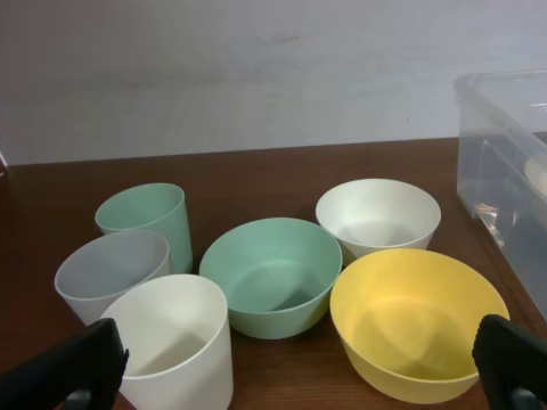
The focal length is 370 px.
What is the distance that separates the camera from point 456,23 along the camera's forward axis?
1.651 feet

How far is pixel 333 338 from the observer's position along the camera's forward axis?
292mm

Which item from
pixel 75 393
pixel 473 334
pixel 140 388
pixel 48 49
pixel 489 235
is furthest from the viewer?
pixel 48 49

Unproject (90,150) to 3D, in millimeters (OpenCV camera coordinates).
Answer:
(-316, -94, 668)

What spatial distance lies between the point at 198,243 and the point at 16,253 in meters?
0.218

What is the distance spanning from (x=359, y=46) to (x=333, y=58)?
42 mm

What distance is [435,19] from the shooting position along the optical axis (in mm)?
505

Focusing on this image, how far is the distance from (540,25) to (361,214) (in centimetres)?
39.4

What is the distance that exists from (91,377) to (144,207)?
30.4cm

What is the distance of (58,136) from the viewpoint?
65.9 cm

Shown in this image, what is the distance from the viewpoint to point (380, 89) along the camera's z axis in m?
0.561

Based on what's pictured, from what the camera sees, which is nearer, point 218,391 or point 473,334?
point 218,391

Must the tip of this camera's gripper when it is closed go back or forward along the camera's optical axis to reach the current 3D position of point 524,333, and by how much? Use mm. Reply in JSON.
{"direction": "back", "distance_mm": 20}

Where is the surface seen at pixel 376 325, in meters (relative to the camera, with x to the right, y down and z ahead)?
(0.084, 0.097, 0.293)

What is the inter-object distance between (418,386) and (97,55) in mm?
612

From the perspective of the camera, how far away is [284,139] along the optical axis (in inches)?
24.37

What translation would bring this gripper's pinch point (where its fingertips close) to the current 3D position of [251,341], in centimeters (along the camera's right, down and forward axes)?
(-2.4, 7.7, 20.7)

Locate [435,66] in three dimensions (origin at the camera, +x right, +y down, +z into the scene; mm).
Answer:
(244, -208, 535)

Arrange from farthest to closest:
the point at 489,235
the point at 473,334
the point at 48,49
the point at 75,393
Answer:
the point at 48,49 > the point at 489,235 > the point at 473,334 > the point at 75,393

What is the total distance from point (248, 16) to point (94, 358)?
53.9cm

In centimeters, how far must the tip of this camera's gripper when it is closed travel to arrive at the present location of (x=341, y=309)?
18.8

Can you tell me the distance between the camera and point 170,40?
1.834 ft

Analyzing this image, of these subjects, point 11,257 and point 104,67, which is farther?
point 104,67

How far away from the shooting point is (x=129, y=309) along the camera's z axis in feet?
0.795

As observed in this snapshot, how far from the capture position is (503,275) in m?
0.321

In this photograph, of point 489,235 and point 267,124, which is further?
point 267,124

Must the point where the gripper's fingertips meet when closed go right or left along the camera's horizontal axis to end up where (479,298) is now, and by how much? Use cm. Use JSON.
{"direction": "right", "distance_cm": 14.5}
